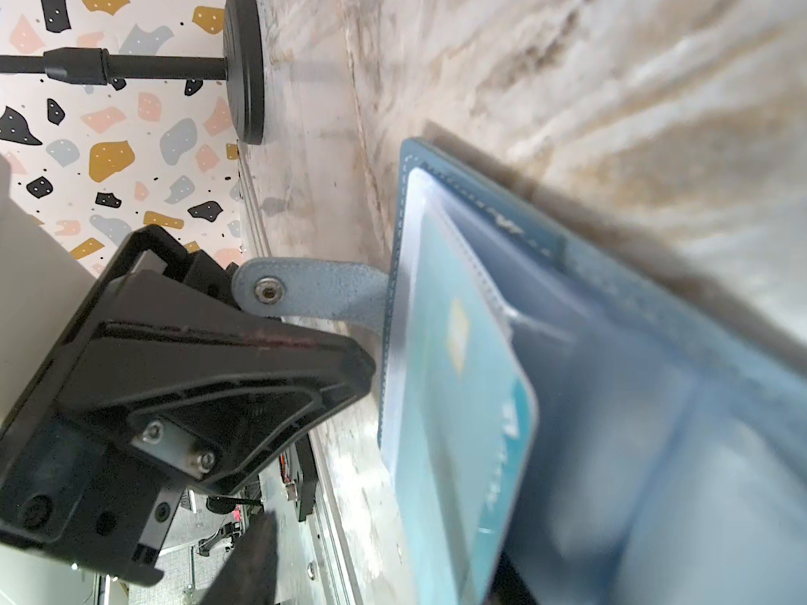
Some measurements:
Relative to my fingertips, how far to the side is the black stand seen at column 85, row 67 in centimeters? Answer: Left 21.0 centimeters
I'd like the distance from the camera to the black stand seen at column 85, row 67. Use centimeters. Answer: 34.0 centimeters
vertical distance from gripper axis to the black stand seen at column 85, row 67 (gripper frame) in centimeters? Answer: Up 6.4 centimeters
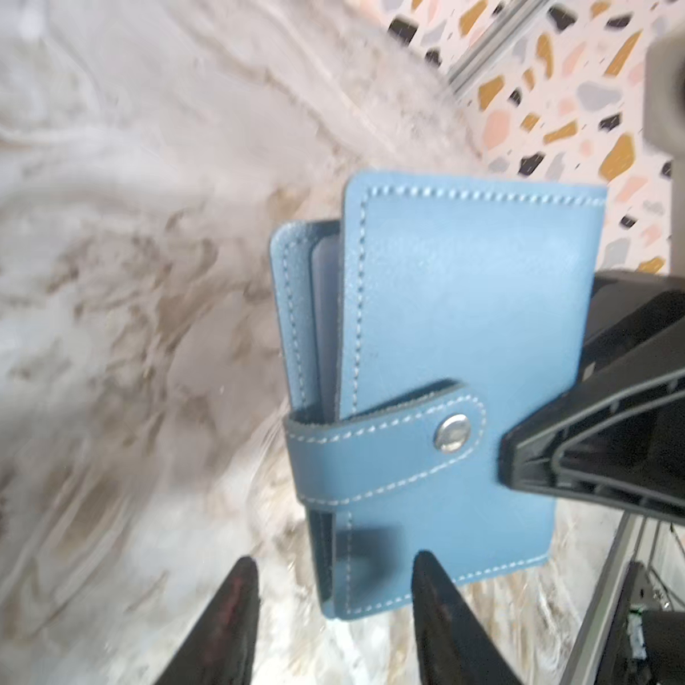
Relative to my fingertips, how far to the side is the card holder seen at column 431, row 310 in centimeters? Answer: Right 2.1 centimeters
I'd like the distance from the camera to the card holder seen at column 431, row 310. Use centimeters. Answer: 8.5 centimeters
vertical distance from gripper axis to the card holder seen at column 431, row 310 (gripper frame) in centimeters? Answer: Up 5.8 centimeters
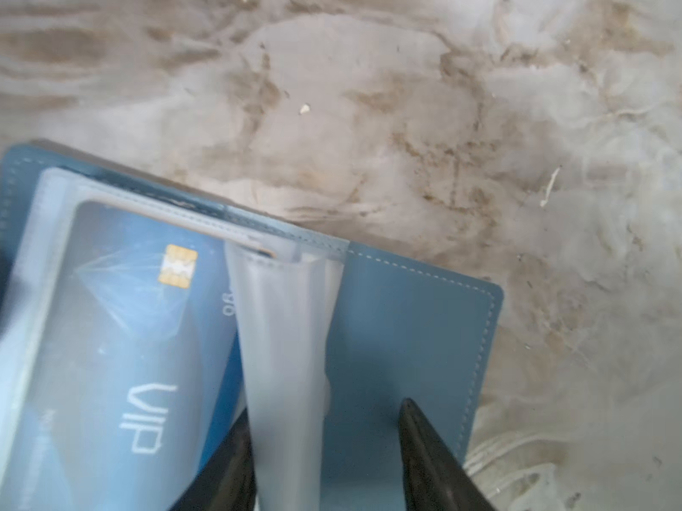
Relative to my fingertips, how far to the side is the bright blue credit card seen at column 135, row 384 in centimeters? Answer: Left 5.8 centimeters
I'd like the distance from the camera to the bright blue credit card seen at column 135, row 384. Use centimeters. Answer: 8.4 centimeters
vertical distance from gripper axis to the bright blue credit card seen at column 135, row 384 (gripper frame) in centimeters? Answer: Up 1.9 centimeters
